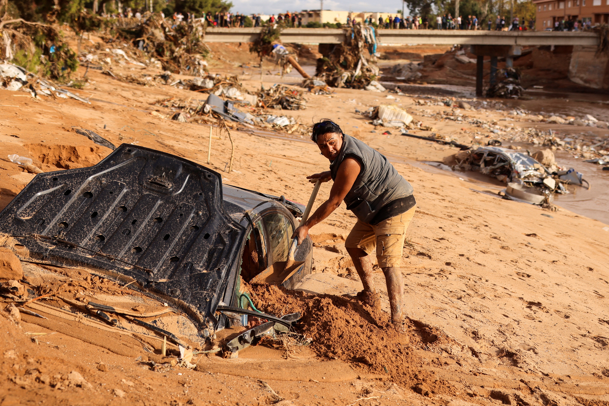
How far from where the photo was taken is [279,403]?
9.30 ft

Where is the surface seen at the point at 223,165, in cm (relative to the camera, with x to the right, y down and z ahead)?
(-153, -72, 921)

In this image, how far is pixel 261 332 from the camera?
129 inches

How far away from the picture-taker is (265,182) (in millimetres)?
8781

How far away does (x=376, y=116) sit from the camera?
19785 mm

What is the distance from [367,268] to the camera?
15.0 feet

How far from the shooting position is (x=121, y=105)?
45.1 feet

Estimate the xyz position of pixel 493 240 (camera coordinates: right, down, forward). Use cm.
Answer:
(313, 62, 807)

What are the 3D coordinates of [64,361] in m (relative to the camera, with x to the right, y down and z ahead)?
(-1.25, 0.83, 2.57)

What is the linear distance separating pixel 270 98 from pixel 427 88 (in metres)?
23.9

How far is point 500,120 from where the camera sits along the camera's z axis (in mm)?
23231

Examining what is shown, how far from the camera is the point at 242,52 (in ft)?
168

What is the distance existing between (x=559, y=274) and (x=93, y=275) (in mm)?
6269

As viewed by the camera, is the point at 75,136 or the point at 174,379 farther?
the point at 75,136

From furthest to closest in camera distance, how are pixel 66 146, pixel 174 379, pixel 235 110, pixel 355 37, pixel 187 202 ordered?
pixel 355 37 > pixel 235 110 > pixel 66 146 > pixel 187 202 > pixel 174 379

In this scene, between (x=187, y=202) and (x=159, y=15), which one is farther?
(x=159, y=15)

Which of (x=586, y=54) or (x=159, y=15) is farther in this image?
(x=586, y=54)

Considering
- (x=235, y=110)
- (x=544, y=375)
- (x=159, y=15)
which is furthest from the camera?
(x=159, y=15)

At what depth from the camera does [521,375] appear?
408 cm

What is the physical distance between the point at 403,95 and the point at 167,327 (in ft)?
95.3

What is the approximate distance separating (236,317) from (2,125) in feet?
22.2

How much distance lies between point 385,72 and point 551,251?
4370 cm

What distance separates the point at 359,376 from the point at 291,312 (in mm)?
743
